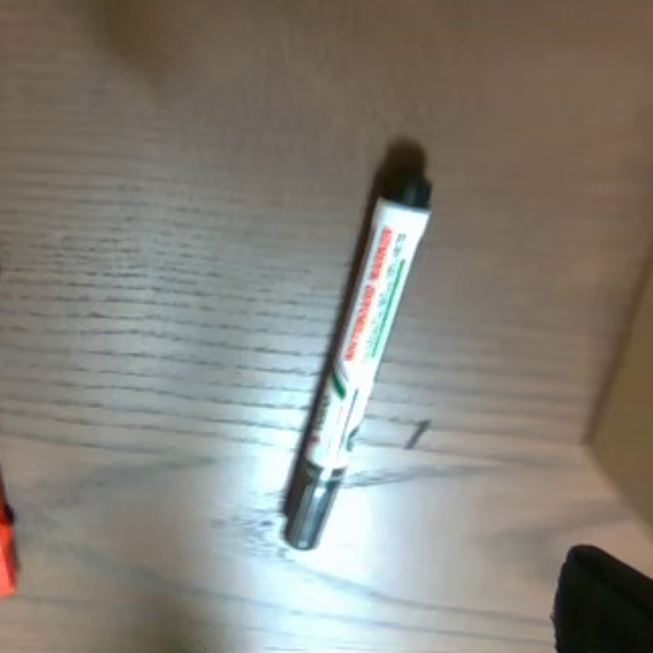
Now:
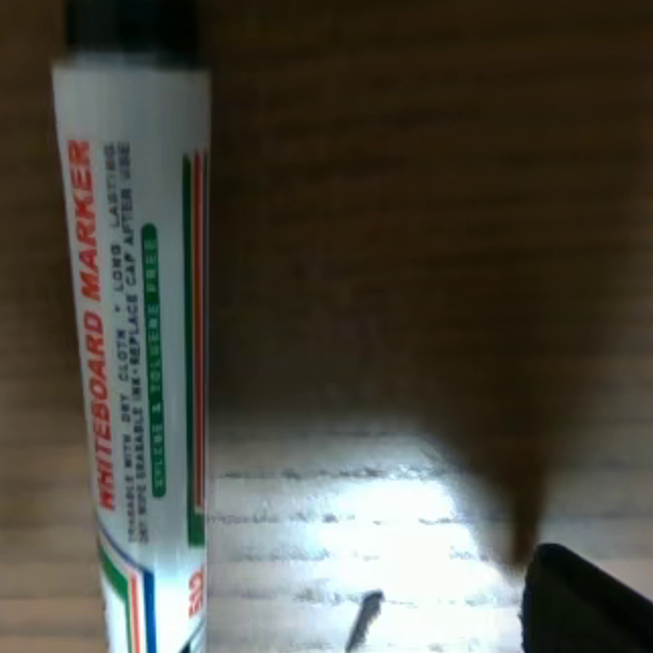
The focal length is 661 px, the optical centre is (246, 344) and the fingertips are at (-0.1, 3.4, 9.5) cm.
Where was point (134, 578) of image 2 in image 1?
[351, 390]
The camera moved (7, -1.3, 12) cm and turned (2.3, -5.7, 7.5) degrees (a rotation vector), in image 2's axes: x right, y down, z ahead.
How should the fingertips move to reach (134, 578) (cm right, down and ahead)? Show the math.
In image 1: (351, 390)
Lens distortion: small
Corrected for the turn = (351, 390) rotated by (-2.3, 5.7, -7.5) degrees = (427, 399)
Parallax in x = 427 - 134 = 293 px
Pixels from centre = 427 - 246 = 181 px
Depth = (focal length * move right - pixels from centre * move ahead) / parallax = (661 * 7 - 181 * 12) / 293 = (4627 - 2172) / 293 = 2455 / 293 = 8.4 cm
Right of the camera = (x - centre x) * depth / focal length = (134 - 246) * 8.4 / 661 = -1.4 cm
Down from the camera = (y - centre y) * depth / focal length = (578 - 344) * 8.4 / 661 = 3.0 cm
From the fingertips = (right, down, depth) - fingertips = (-1.4, 3.0, 8.4) - (-0.1, 3.4, 9.5) = (-1.3, -0.4, -1.1) cm
Between the fingers? yes
